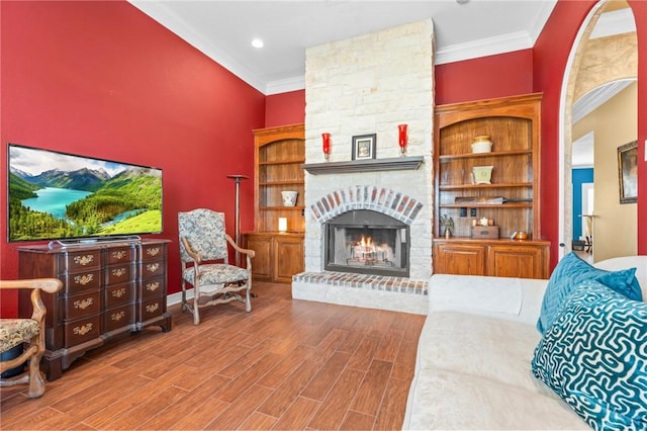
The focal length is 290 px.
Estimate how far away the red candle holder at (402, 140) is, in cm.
331.6
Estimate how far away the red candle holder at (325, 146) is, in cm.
369.3
